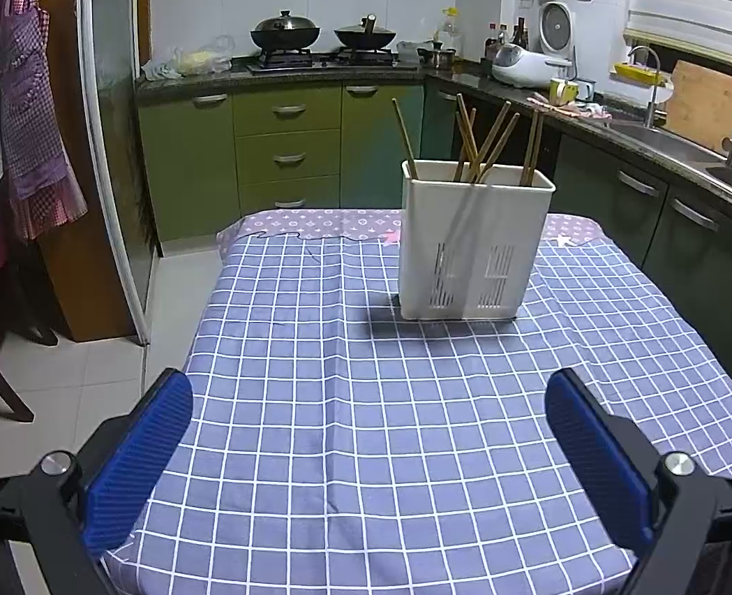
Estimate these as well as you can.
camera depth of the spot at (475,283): 0.431 metres.
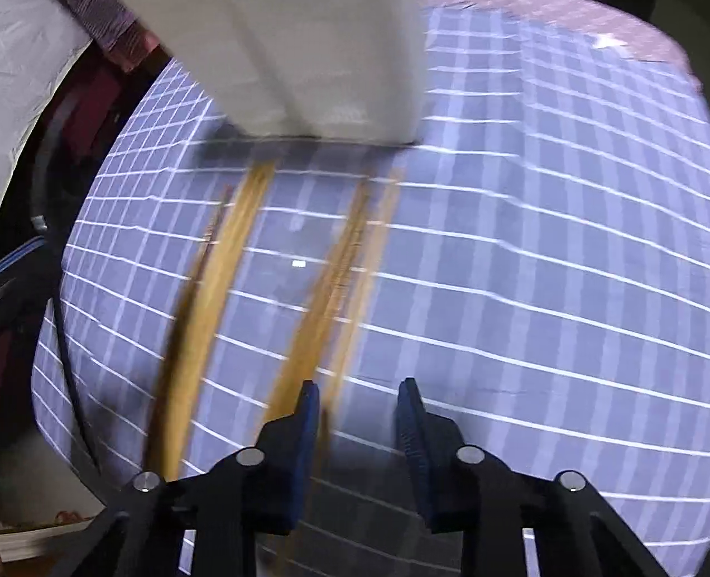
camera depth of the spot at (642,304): 0.135 metres.
